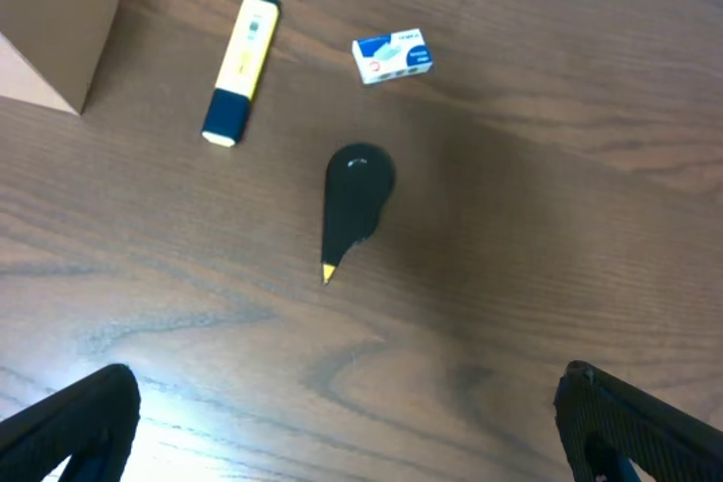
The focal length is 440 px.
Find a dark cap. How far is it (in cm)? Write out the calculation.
Position in the image: (228, 114)
Edge pixels: (217, 144), (234, 93)
Size in the image = √((234 - 217)² + (144 - 93)²) = 54 px
Actual size ≈ 3.6 cm
Distance from the camera = focal length · actual size / size in the image = 440 · 3.6 / 54 = 29.3 cm
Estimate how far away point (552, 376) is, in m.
0.315
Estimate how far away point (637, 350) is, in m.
0.331
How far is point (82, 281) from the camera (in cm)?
27.0
